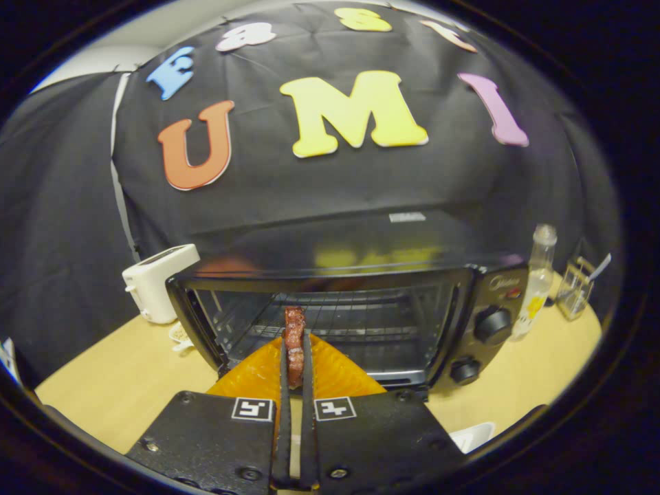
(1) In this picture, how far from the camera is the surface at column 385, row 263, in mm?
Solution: Approximately 165mm.
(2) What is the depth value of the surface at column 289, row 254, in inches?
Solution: Roughly 8.7in.
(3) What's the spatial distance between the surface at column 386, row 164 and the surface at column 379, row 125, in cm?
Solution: About 12.4cm, straight-line.
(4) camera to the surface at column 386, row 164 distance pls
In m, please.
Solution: 0.501m from the camera.
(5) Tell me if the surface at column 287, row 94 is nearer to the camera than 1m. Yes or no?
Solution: yes
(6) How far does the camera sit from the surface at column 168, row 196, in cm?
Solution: It's about 54.2cm away.
